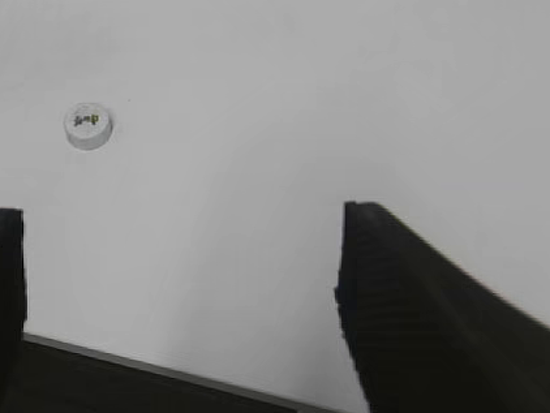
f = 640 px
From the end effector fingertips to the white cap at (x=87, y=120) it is twenty-nine centimetres.
